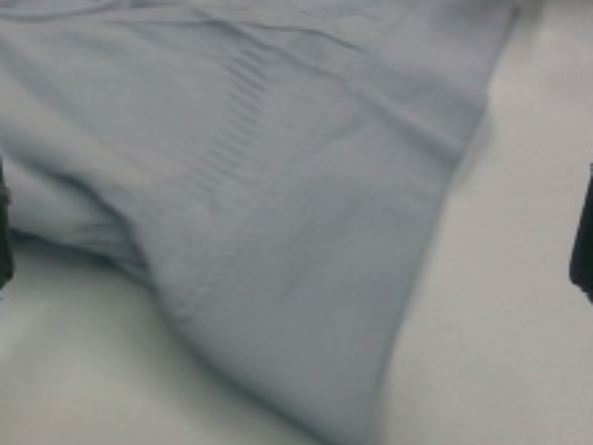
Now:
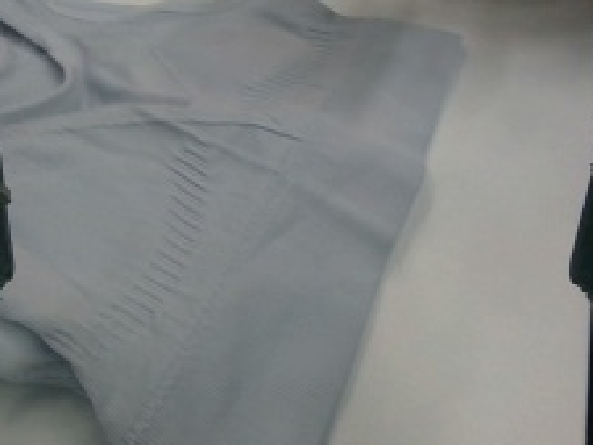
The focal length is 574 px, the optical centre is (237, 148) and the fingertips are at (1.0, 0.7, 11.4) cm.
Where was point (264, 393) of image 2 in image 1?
[329, 281]
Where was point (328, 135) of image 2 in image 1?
[391, 52]
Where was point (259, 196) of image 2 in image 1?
[321, 98]
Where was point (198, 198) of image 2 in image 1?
[257, 96]
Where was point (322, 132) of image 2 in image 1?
[385, 49]
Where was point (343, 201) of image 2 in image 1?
[408, 113]
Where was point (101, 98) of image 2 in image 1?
[152, 6]
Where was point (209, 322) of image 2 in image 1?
[272, 205]
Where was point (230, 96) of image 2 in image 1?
[287, 13]
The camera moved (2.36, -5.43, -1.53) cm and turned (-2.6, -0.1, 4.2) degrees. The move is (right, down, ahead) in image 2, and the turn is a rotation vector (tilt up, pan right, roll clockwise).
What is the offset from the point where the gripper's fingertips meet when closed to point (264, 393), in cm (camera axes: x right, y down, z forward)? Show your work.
Match in image 1: (329, 281)
Lens distortion: small
With the camera's turn undone = (329, 281) rotated by (2.6, 0.1, -4.2) degrees = (338, 247)
Parallax in y = 247 - 393 = -146 px
Pixels from centre = 247 - 148 = 99 px
Depth = (focal length × move down - pixels from centre × move ahead) / parallax = (574 × (-5.43) - 99 × (-1.53)) / (-146) = (-3116.82 - (-151.47)) / (-146) = -2965.35 / (-146) = 20.3 cm
Right of the camera = (x - centre x) × depth / focal length = (264 - 237) × 20.3 / 574 = 1.0 cm
Down from the camera = (y - centre y) × depth / focal length = (393 - 148) × 20.3 / 574 = 8.7 cm
Offset = (right, down, depth) - fingertips = (1.0, 8.7, 20.3) - (1.0, 0.7, 11.4) = (0.0, 8.0, 8.9) cm
Would the fingertips close on that exact spot? no
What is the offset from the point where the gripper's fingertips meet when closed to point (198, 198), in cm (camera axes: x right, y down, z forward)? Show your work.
Match in image 1: (257, 96)
Lens distortion: small
With the camera's turn undone = (257, 96) rotated by (2.6, 0.1, -4.2) degrees = (253, 68)
Parallax in y = 68 - 198 = -130 px
Pixels from centre = 68 - 148 = -80 px
Depth = (focal length × move down - pixels from centre × move ahead) / parallax = (574 × (-5.43) - (-80) × (-1.53)) / (-130) = (-3116.82 - 122.4) / (-130) = -3239.22 / (-130) = 24.9 cm
Right of the camera = (x - centre x) × depth / focal length = (198 - 237) × 24.9 / 574 = -1.7 cm
Down from the camera = (y - centre y) × depth / focal length = (198 - 148) × 24.9 / 574 = 2.2 cm
Offset = (right, down, depth) - fingertips = (-1.7, 2.2, 24.9) - (1.0, 0.7, 11.4) = (-2.7, 1.5, 13.5) cm
Would the fingertips close on that exact spot? no
